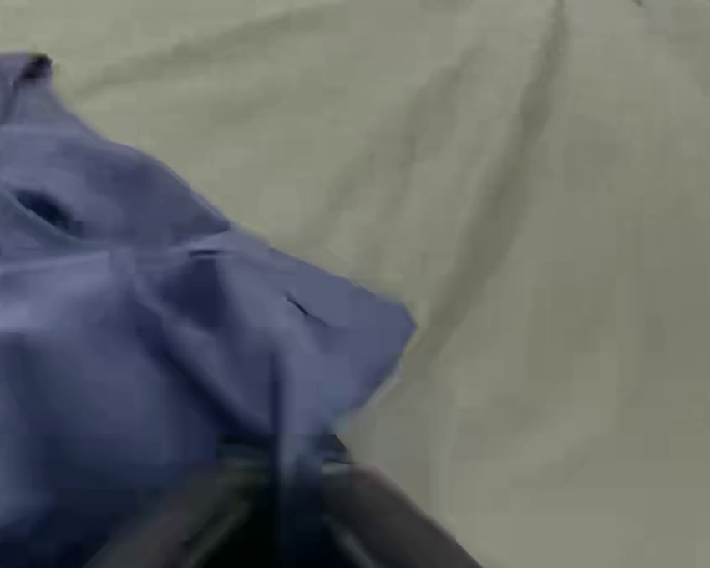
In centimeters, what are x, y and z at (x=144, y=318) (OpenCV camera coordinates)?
(-5.0, 0.9, 10.7)

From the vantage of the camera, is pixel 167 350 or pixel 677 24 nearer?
pixel 167 350

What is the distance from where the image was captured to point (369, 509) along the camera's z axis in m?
0.079

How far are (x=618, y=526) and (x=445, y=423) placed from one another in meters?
0.065

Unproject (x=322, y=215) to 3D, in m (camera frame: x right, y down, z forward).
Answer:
(-0.011, -0.024, 0.164)

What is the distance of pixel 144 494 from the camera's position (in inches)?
3.71

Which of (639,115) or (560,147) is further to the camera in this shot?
(639,115)

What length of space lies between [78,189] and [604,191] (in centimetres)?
21.4

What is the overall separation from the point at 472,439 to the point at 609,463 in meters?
0.048

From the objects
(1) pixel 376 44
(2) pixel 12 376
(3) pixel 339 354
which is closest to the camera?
(2) pixel 12 376

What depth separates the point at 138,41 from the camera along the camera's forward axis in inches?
8.30

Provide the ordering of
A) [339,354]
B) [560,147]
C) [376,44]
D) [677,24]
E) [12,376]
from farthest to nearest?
[677,24], [376,44], [560,147], [339,354], [12,376]

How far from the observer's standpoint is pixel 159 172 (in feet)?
0.442

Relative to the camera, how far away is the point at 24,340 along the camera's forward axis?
0.090 meters

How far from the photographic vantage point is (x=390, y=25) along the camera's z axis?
0.257 metres

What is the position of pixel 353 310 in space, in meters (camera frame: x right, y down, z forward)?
(0.000, 0.007, 0.127)

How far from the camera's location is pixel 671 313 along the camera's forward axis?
16.7 cm

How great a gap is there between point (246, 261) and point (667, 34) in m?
0.495

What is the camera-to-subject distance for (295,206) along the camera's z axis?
16.4 cm

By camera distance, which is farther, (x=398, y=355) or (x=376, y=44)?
(x=376, y=44)

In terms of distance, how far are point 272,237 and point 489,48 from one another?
0.652 ft

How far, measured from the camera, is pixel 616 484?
127mm

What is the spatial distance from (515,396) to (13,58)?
0.267m
